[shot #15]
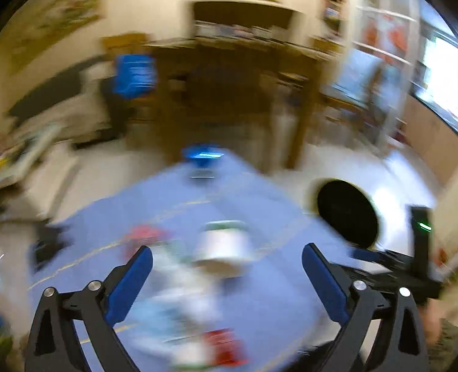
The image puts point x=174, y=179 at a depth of 16.2in.
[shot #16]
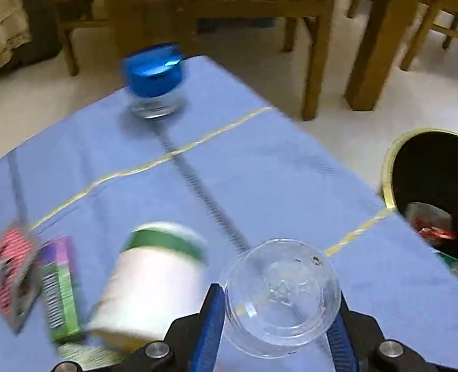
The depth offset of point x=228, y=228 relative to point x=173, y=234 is 2.4in.
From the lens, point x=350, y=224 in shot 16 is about 9.5in away.
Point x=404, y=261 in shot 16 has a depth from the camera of 8.5in.
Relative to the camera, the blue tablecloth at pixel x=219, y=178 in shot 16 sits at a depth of 10.8in.
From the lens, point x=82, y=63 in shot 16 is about 48.6in away.
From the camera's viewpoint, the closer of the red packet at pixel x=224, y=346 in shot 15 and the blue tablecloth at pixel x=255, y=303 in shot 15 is the red packet.
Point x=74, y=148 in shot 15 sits 52.4in from the camera.
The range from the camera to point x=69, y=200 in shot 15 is 36.1in.
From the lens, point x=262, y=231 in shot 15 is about 12.9in away.
